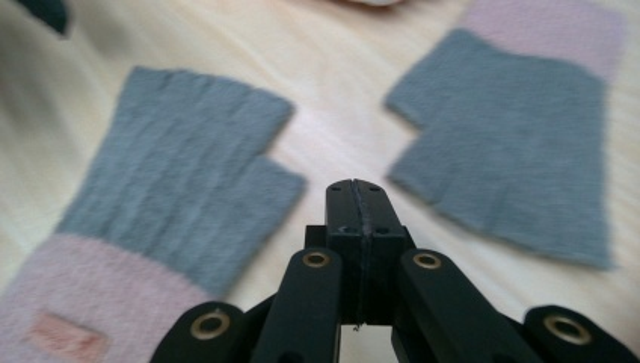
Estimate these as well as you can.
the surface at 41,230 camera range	6.1 inches.
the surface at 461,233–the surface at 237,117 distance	4.9 inches.
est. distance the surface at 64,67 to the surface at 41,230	4.2 inches.
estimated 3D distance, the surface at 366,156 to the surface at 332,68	2.4 inches.
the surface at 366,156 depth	6.5 inches.
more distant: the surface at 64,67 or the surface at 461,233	The surface at 64,67.
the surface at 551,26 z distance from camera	7.9 inches.
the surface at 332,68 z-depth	7.5 inches.
